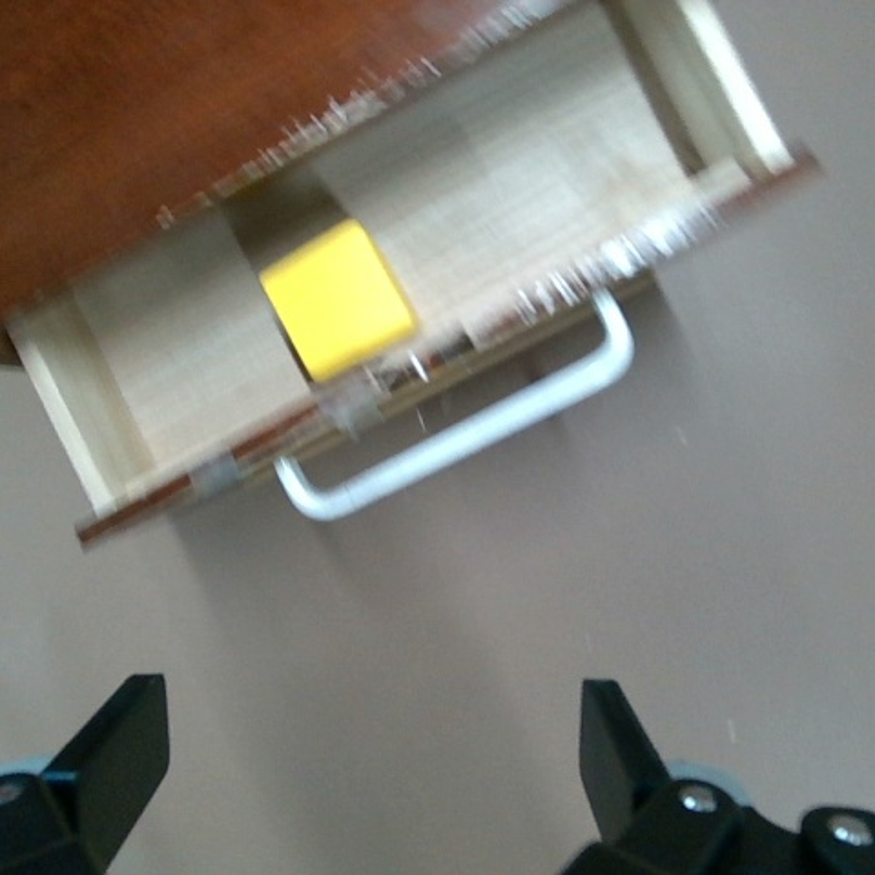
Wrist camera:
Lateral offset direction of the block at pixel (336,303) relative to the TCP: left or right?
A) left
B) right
A
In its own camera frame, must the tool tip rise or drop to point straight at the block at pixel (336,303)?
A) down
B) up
B
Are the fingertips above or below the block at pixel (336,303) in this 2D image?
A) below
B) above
A
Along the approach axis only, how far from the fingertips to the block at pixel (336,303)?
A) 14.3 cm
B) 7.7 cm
A
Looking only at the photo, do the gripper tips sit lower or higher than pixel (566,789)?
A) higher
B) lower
A
